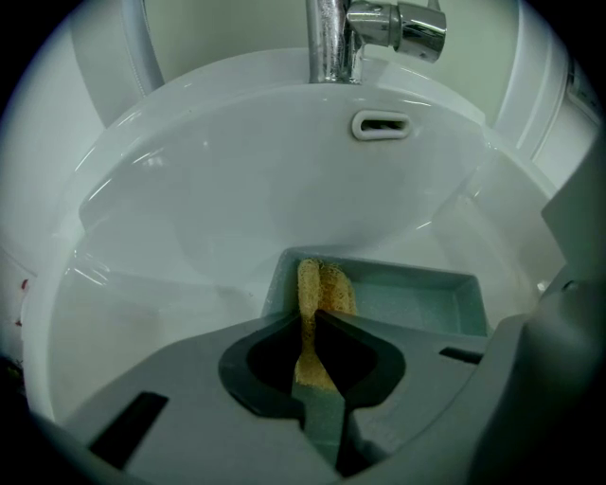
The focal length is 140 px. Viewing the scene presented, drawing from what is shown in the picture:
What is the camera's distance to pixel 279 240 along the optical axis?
0.109 m

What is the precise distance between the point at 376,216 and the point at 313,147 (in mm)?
87

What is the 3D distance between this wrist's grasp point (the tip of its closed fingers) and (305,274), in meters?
0.028

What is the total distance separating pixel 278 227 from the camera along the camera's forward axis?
3.99 inches

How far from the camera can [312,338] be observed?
0.311ft

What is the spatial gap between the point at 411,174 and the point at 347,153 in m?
0.074

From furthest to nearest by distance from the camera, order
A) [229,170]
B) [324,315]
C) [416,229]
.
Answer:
[416,229] > [324,315] > [229,170]

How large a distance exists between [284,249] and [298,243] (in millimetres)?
13

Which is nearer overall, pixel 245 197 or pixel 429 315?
pixel 245 197

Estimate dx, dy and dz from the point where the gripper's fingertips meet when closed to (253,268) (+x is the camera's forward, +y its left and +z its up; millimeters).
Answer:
(9, 52, 30)

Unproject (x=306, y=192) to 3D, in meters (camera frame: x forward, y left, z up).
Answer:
(0.090, -0.001, 0.032)

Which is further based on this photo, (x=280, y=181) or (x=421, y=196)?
(x=421, y=196)

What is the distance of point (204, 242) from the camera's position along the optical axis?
87 millimetres

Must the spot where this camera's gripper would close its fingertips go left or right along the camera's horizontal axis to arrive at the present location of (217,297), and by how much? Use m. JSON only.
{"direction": "left", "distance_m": 0.091}

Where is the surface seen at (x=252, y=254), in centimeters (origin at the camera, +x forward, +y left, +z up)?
(10.9, 4.1, -1.0)

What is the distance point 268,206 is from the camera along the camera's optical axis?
0.088 m

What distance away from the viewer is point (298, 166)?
7.8cm

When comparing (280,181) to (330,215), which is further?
(330,215)

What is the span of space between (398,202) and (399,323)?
122mm

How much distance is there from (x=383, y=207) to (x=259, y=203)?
10.7 centimetres

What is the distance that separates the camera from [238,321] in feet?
0.375

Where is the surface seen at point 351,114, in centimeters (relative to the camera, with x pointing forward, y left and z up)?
(6.5, -2.8, 7.4)

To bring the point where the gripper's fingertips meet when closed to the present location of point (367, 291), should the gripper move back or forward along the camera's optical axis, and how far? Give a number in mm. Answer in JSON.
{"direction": "forward", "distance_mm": 22}

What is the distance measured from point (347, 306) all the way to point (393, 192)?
0.107 meters

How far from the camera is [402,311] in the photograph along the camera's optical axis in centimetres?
11.6

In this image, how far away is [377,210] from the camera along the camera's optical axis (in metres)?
0.121

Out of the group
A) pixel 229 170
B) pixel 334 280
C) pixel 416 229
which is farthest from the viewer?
pixel 416 229
